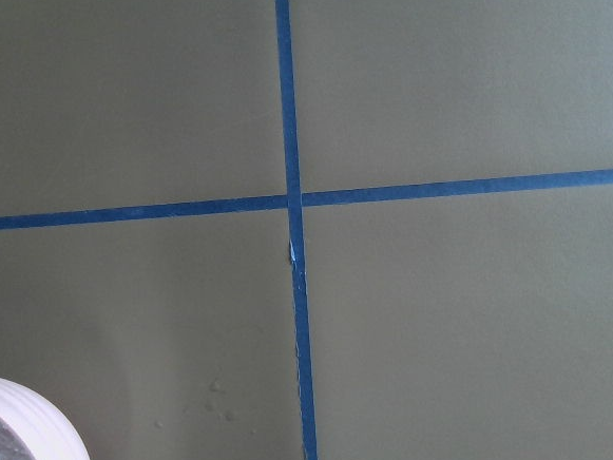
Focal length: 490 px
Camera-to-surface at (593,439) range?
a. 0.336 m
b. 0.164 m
a.
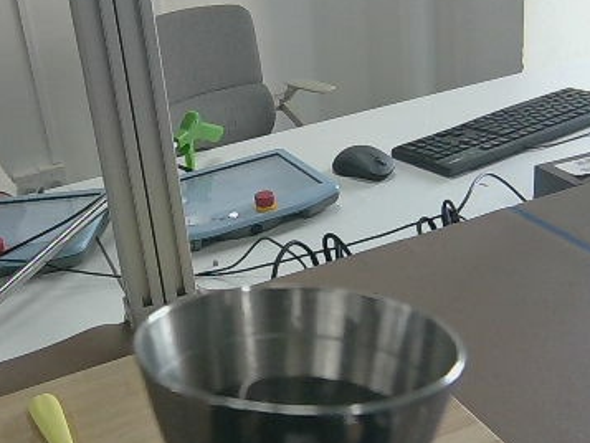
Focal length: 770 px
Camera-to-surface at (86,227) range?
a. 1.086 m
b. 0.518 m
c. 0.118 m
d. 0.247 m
a.
